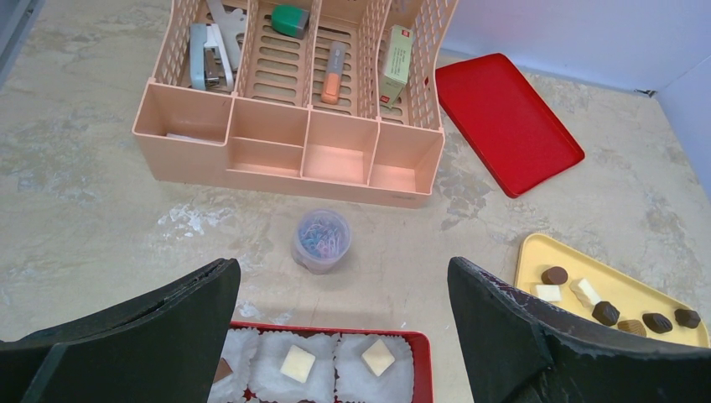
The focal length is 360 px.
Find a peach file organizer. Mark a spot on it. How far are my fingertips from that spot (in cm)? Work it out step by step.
Where the fingertips would meet: at (341, 266), depth: about 14.8 cm
Peach file organizer: at (262, 138), depth: about 42.5 cm
Ahead = object depth - fingertip depth = 42.5 - 14.8 = 27.7 cm
Right of the fingertips: about -10.8 cm
Down from the fingertips: about -10.3 cm
Straight-line distance = sqrt(ahead^2 + right^2 + down^2) = sqrt(27.7^2 + (-10.8)^2 + (-10.3)^2) = 31.5 cm
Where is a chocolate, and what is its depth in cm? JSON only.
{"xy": [657, 322], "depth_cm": 49.1}
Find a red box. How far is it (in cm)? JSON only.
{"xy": [416, 339], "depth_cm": 37.0}
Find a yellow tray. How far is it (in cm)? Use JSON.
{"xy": [635, 298], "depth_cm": 51.7}
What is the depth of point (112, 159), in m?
0.402
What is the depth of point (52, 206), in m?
0.366
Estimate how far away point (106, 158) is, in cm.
40.1
